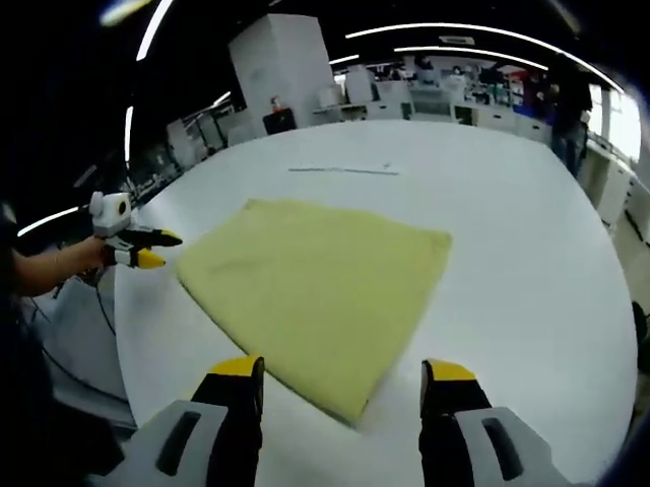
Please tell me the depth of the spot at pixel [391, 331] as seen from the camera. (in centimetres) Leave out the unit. 16.1
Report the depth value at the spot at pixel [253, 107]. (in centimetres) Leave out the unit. 243.1
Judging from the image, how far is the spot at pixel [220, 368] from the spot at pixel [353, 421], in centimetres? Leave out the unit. 9.4
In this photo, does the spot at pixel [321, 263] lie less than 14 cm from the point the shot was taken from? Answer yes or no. no
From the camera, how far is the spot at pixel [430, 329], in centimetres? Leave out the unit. 15.6
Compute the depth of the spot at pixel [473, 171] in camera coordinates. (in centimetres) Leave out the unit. 32.6
